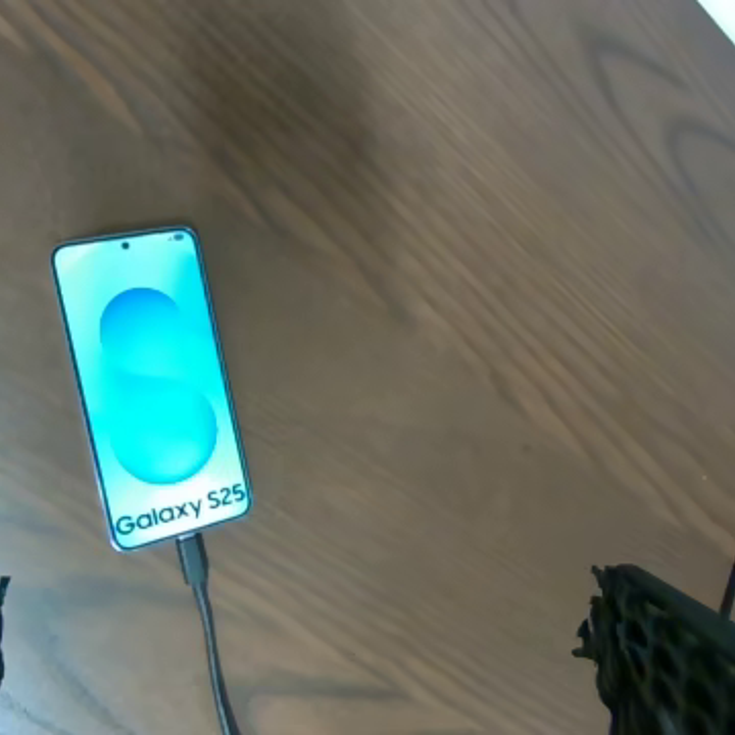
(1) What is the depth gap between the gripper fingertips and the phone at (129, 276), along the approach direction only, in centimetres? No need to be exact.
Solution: 23cm.
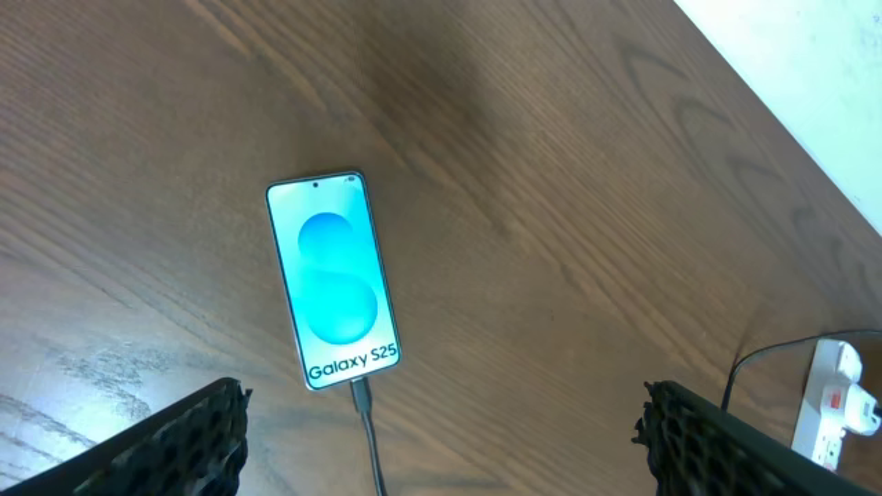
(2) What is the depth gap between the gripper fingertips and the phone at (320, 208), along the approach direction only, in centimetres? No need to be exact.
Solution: 22cm.
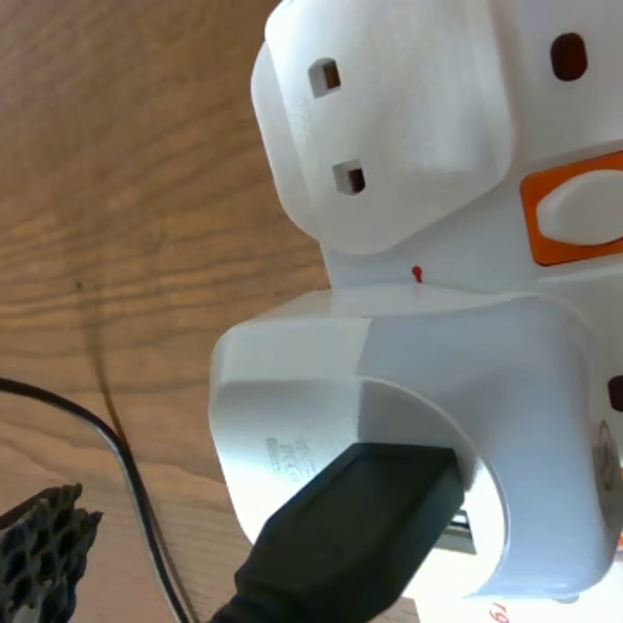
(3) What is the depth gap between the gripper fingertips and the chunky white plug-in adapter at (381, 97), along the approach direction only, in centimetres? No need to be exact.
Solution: 3cm.
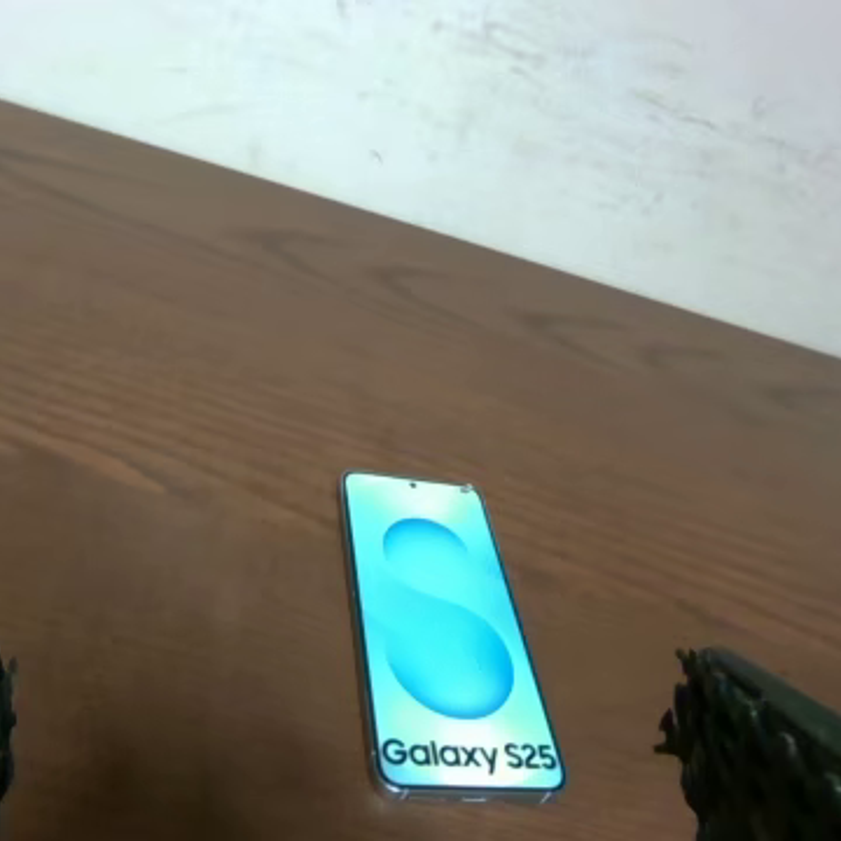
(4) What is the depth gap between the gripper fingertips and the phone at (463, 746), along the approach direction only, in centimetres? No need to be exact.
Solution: 11cm.
